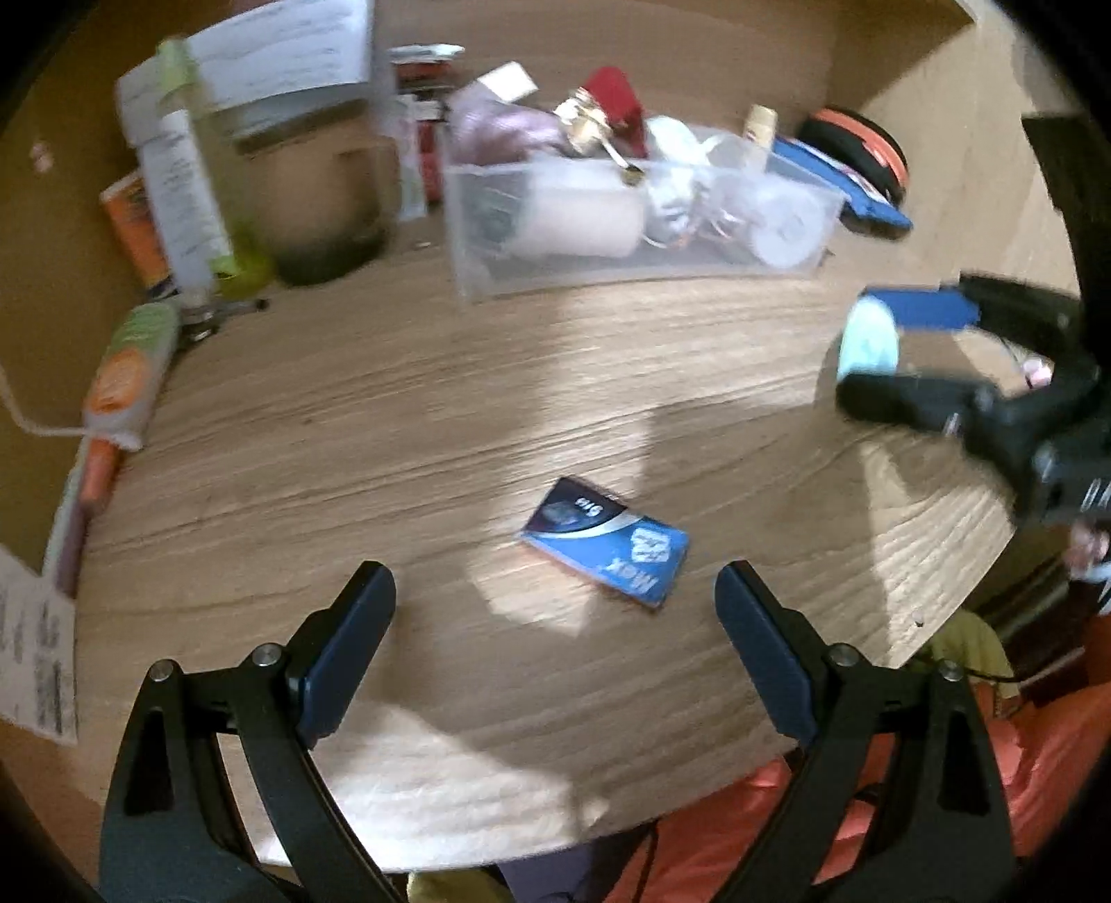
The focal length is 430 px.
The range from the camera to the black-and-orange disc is 0.296 m.
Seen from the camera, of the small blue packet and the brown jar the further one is the brown jar.
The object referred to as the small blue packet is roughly 0.048 m long.
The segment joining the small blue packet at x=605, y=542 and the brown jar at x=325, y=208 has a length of 0.240 m.
